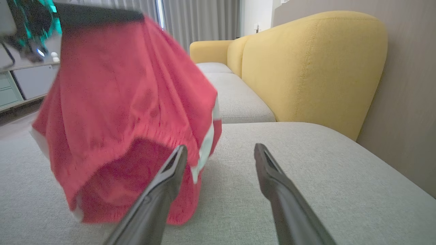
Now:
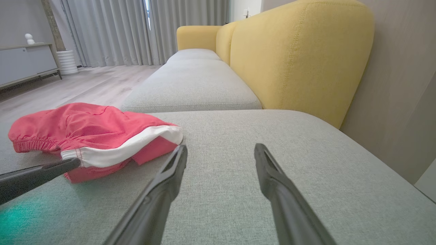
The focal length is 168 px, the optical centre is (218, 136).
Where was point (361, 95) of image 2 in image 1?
[378, 106]
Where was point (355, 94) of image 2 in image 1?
[371, 105]
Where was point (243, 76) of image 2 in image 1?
[255, 88]
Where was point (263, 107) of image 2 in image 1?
[276, 119]
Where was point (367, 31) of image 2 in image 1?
[380, 43]
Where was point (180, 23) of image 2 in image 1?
[193, 37]
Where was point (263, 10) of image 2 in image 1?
[273, 24]
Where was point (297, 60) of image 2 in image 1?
[310, 74]
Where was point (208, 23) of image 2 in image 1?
[219, 36]
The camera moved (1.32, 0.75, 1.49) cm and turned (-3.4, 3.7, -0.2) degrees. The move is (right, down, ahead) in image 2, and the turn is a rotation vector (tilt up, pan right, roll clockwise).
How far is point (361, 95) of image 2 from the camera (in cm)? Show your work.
Same point in image 1: (378, 106)
Lens distortion: too large to triangulate
Depth by eye ≈ 59.8 cm
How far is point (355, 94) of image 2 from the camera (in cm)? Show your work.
Same point in image 1: (371, 105)
Lens distortion: too large to triangulate
Depth by eye ≈ 62.0 cm
